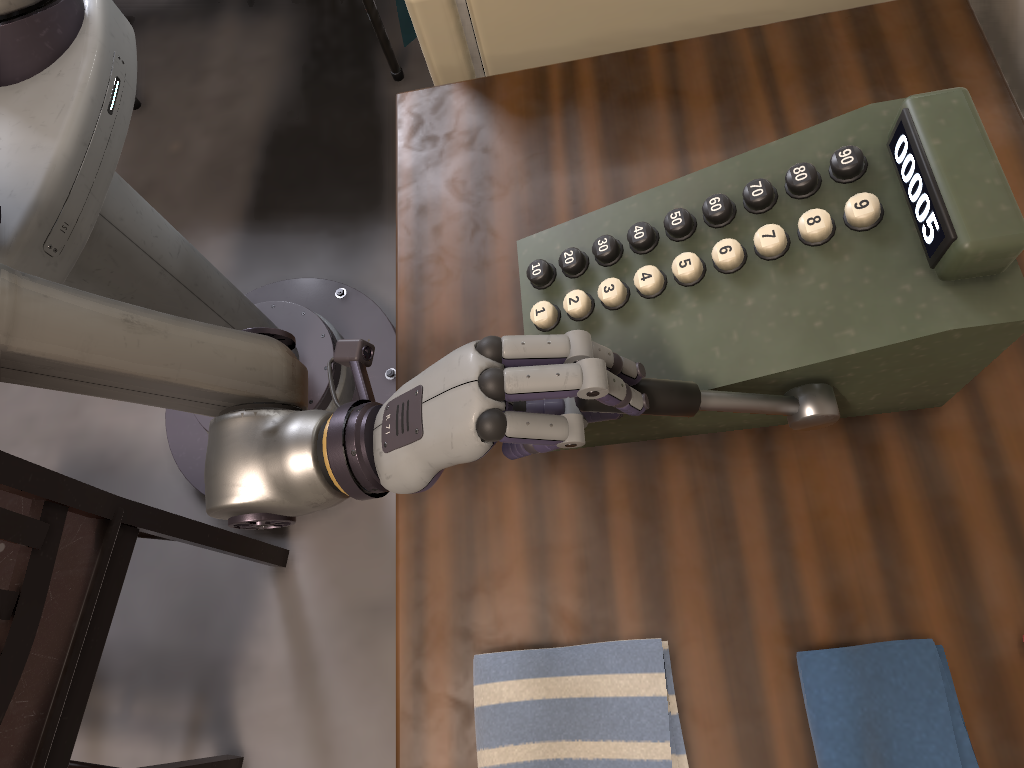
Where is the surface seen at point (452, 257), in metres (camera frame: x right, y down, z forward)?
(-0.058, -0.124, 0.684)

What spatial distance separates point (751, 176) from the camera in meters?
0.521

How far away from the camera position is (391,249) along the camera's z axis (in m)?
1.642

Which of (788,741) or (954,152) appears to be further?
(788,741)

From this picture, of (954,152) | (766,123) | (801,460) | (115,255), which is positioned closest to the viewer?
(954,152)

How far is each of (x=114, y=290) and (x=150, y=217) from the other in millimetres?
114

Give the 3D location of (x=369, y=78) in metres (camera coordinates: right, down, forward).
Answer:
(-0.382, -0.820, 1.870)

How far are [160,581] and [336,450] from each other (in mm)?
1216

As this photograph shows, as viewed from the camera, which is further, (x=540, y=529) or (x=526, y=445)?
(x=540, y=529)

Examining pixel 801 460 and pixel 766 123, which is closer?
pixel 801 460

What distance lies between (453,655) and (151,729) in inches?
42.83

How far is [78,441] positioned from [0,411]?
0.247m

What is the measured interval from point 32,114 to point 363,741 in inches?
42.50

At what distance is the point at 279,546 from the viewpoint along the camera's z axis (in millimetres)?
1406

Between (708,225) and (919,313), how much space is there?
0.519 feet

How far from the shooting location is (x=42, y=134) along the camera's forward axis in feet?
2.537

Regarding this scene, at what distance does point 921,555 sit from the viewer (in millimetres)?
513

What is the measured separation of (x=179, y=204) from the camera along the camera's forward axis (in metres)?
1.812

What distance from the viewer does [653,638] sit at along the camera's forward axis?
0.522m

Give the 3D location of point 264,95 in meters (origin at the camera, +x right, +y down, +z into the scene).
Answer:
(-0.679, -0.792, 1.914)

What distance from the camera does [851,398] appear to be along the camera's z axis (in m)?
0.520

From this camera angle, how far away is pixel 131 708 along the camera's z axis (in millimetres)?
1332

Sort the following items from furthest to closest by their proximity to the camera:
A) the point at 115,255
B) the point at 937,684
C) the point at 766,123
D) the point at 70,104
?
the point at 115,255
the point at 70,104
the point at 766,123
the point at 937,684
